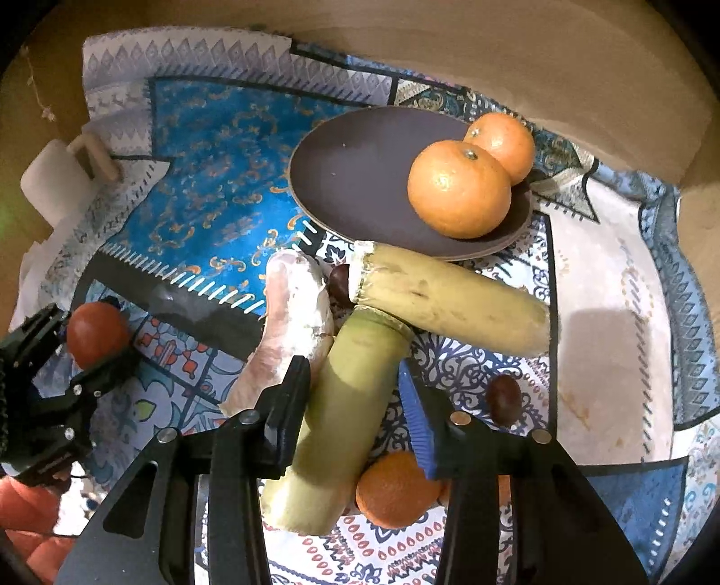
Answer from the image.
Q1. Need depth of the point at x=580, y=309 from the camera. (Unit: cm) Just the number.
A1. 15.1

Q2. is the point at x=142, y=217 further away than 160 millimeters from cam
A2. Yes

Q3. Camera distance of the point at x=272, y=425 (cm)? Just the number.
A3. 7.4

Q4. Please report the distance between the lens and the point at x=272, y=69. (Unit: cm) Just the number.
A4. 20.0

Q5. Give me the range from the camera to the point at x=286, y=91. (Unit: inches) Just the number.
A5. 8.8

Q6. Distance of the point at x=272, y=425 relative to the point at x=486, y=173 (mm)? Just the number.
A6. 159

